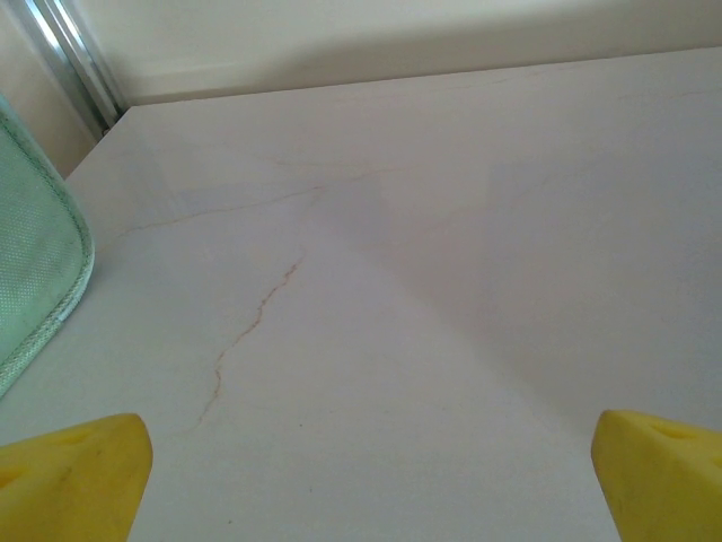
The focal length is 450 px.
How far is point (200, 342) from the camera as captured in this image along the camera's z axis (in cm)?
22.0

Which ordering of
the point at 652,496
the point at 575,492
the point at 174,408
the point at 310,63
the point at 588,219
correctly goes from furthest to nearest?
the point at 310,63, the point at 588,219, the point at 174,408, the point at 575,492, the point at 652,496

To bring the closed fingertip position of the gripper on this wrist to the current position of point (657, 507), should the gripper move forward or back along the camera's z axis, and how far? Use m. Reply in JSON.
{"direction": "back", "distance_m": 0.019}

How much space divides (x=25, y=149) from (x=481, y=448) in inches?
9.84

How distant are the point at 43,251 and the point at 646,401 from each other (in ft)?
0.944

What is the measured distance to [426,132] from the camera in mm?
330

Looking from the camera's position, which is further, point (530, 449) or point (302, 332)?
point (302, 332)

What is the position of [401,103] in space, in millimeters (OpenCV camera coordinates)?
(33, -139, 368)

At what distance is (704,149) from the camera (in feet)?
0.902

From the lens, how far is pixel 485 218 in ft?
0.840

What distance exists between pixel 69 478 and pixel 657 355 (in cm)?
20.5

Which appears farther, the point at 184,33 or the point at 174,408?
the point at 184,33

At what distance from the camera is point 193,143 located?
366mm

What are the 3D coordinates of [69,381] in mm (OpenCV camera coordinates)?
(-142, 54, 214)

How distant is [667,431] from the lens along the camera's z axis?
7.8 cm

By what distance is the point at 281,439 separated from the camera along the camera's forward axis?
0.589 ft

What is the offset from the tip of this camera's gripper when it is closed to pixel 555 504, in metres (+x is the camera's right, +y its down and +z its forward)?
(0.065, 0.045, 0.057)

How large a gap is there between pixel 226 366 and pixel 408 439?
0.092 metres

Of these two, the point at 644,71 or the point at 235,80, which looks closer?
the point at 644,71

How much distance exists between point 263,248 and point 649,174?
0.236 meters

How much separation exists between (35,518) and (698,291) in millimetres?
248

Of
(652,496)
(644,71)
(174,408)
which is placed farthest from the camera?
(644,71)

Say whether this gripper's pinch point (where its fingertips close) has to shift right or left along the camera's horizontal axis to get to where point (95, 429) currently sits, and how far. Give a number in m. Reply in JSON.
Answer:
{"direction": "left", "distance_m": 0.051}

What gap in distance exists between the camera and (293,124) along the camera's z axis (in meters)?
0.365

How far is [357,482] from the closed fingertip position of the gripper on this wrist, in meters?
0.084

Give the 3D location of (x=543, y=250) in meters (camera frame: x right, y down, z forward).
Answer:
(0.096, -0.011, 0.233)

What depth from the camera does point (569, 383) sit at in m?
0.180
